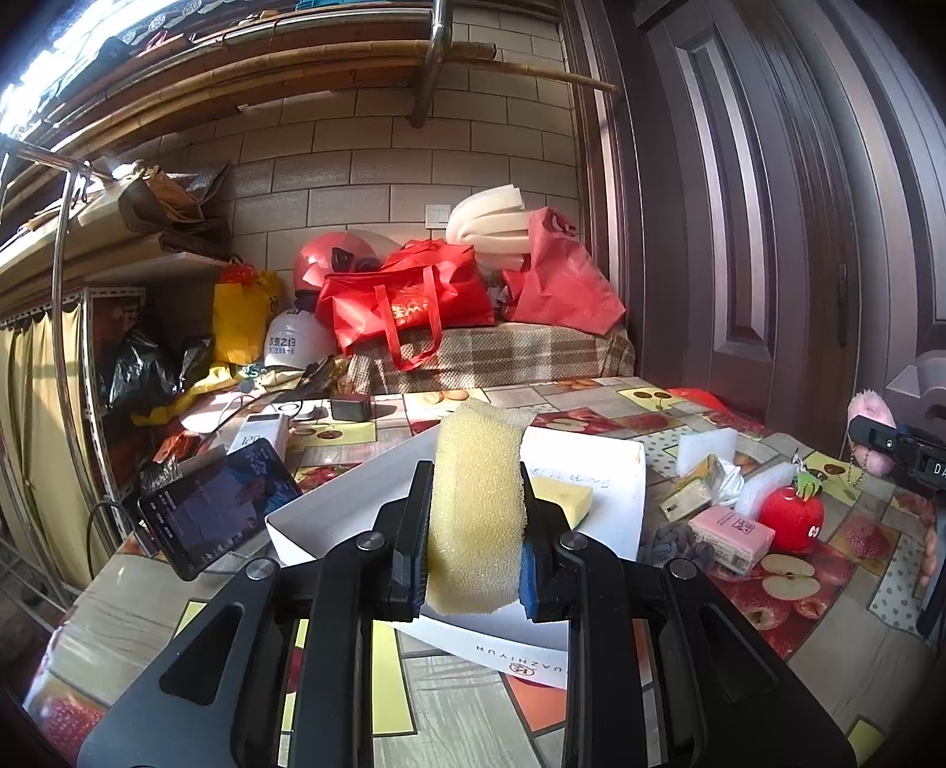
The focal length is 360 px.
Is the tan sponge at (x=478, y=507) more than 0.041 m wide, edge to edge? Answer: no
Which one is closer up, the tan sponge at (x=478, y=507) or the phone at (x=201, y=516)? Answer: the tan sponge
Could you tell me how far apart the tan sponge at (x=478, y=507) and the phone at (x=201, y=516) really are, in m? Answer: ~0.28 m
